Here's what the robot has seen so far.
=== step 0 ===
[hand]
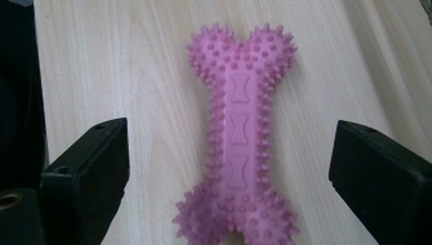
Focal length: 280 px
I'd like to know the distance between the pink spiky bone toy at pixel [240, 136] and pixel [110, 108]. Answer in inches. approximately 3.4 inches
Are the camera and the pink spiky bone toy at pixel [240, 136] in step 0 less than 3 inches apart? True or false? false
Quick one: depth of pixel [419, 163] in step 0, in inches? approximately 2.8 inches
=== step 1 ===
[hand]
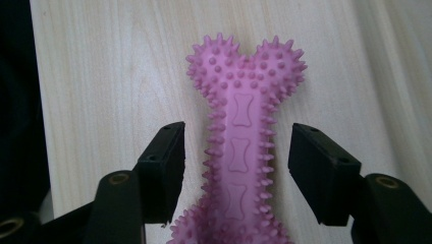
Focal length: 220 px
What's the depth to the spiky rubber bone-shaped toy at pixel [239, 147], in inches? approximately 4.0 inches
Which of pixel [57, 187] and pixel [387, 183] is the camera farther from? pixel [57, 187]
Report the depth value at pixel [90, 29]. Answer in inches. approximately 5.5 inches
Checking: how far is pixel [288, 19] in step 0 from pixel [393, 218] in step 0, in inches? approximately 5.3 inches
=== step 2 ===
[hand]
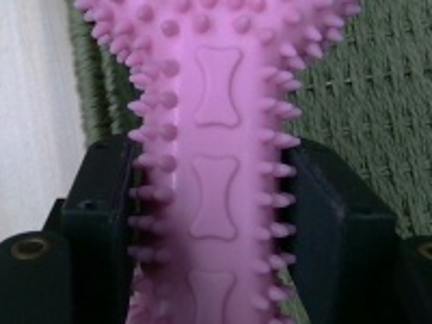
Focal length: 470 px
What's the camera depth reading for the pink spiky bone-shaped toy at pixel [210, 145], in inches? approximately 3.0 inches
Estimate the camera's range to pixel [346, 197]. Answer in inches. approximately 2.9 inches
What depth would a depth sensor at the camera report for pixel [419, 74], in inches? approximately 10.3 inches
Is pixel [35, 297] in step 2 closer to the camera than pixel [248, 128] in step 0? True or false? true
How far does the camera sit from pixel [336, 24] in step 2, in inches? approximately 3.2 inches
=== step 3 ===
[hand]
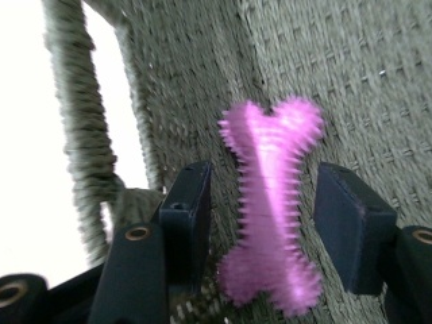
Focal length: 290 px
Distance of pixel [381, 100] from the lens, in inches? approximately 6.8 inches
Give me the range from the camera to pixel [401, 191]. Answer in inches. approximately 6.5 inches
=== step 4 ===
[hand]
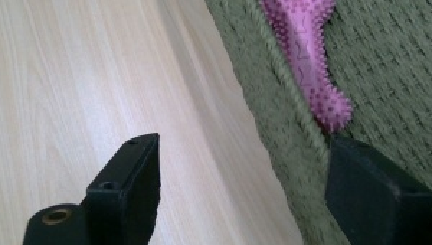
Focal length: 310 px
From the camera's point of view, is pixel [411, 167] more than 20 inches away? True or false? false
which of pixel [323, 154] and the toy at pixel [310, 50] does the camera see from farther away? the toy at pixel [310, 50]
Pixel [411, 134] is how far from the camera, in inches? approximately 9.0 inches
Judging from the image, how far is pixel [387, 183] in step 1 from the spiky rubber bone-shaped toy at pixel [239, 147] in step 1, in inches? approximately 2.2 inches
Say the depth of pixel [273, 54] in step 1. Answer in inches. approximately 4.2 inches
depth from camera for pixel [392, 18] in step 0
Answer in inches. approximately 6.7 inches
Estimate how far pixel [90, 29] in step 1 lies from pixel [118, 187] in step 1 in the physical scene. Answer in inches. approximately 4.9 inches
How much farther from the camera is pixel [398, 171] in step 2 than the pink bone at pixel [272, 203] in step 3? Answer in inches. 4.1 inches
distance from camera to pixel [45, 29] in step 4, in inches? approximately 11.7 inches
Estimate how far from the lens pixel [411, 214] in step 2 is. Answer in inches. approximately 10.2 inches
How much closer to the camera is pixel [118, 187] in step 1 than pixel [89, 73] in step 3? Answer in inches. 1.6 inches
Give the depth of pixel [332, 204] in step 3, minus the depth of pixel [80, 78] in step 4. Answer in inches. -7.7 inches
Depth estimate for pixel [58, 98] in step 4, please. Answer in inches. approximately 10.9 inches
